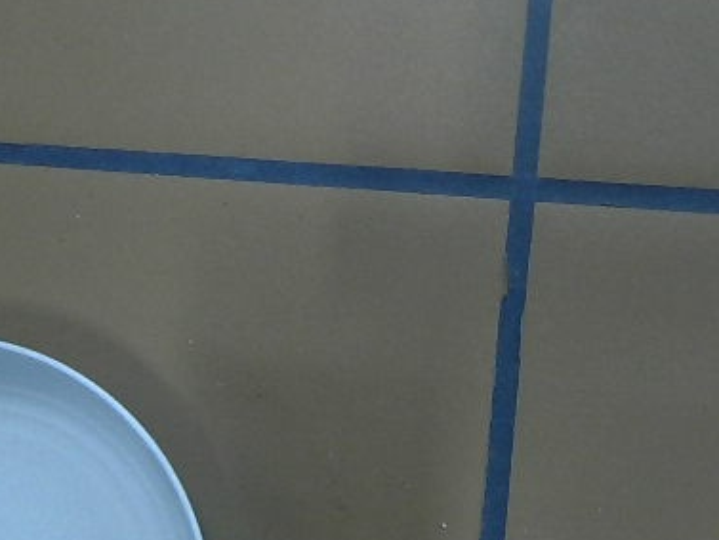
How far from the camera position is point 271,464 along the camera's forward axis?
1.231ft

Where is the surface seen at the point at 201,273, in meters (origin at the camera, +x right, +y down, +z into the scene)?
(-0.069, 0.002, 0.388)

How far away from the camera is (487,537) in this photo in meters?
0.36

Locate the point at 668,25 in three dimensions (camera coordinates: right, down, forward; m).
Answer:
(0.129, -0.102, 0.368)

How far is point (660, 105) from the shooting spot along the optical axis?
0.36 meters

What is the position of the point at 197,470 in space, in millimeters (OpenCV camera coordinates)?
(-70, 86, 380)

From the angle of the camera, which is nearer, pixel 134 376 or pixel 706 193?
pixel 706 193

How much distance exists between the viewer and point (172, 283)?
39.0cm

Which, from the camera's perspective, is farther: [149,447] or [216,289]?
[216,289]

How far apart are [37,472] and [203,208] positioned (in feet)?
0.44

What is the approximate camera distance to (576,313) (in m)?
0.36

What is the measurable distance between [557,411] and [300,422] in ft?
0.35

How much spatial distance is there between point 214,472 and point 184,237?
0.337ft

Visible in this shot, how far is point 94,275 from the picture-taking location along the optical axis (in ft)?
1.30

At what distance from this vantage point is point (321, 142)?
1.266 ft

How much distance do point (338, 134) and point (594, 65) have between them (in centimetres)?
11.2

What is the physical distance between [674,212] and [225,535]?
23.2 centimetres

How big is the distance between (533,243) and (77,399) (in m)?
0.20

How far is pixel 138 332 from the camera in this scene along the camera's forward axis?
0.39 metres

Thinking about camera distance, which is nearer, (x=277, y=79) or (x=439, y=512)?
(x=439, y=512)

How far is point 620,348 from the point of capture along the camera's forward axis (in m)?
0.36
